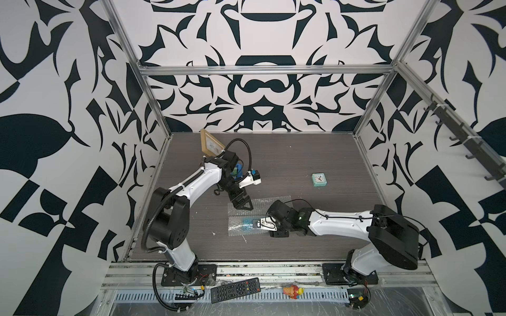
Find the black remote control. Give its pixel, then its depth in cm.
(242, 287), 71.7 cm
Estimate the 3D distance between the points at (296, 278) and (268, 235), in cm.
18.6
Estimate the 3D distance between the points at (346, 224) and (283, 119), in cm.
79.5
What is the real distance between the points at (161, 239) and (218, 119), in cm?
82.6
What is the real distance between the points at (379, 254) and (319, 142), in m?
0.856
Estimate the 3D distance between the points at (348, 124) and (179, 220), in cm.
111.9
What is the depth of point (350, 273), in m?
0.659
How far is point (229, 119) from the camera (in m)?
1.198
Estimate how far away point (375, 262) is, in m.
0.543
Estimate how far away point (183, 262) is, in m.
0.605
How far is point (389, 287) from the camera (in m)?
0.729
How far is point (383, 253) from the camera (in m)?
0.473
